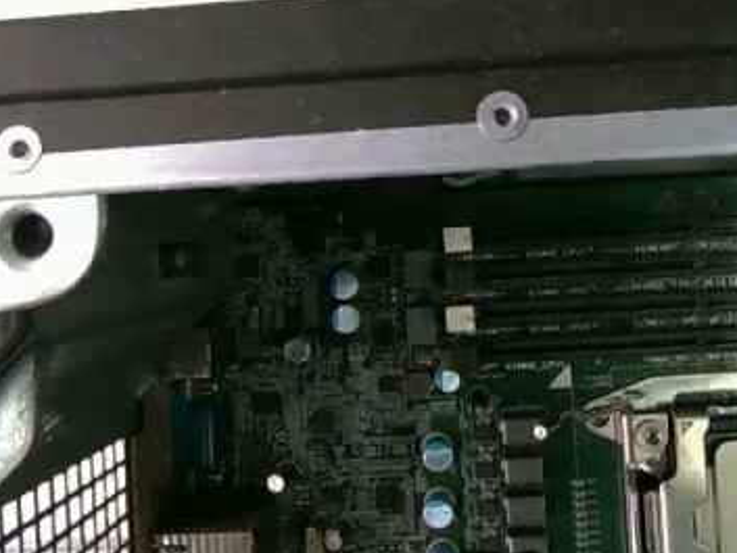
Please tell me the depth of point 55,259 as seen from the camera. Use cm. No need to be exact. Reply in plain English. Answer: Point 55,259 is at a depth of 9 centimeters.
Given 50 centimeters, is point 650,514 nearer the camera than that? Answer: Yep
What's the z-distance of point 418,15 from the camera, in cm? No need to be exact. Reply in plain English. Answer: Looking through the camera, point 418,15 is about 8 centimeters away.
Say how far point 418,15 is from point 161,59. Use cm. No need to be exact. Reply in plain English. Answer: The real-world distance between point 418,15 and point 161,59 is approximately 3 centimeters.
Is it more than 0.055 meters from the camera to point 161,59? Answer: Yep
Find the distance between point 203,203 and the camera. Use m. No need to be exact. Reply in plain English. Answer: Looking through the camera, point 203,203 is about 0.17 meters away.
